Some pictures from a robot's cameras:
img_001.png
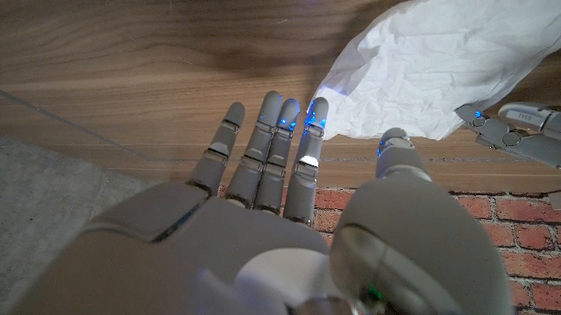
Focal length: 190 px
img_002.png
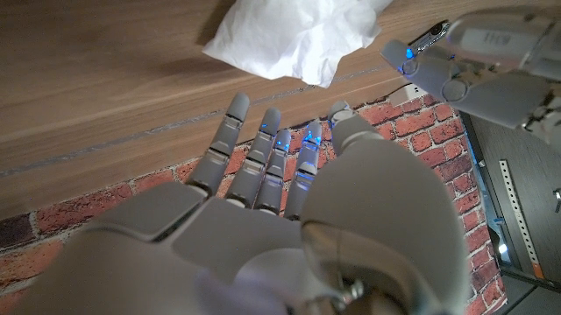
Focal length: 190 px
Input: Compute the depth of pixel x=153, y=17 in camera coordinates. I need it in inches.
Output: around 4.5 in
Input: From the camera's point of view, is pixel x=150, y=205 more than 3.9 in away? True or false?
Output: false
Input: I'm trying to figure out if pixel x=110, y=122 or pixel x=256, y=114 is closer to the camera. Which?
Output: pixel x=110, y=122
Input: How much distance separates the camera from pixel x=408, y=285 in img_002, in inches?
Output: around 1.7 in
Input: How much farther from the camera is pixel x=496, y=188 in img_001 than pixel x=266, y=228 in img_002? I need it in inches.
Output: 19.0 in
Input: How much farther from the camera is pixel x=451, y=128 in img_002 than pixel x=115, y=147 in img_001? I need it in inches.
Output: 13.5 in
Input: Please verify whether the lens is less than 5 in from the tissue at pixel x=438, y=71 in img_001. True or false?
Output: false
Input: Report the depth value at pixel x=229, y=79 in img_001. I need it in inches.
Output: around 8.2 in
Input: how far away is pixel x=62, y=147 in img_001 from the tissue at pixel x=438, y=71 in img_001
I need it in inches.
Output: around 27.9 in
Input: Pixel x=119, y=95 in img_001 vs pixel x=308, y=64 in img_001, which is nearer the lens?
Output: pixel x=308, y=64 in img_001
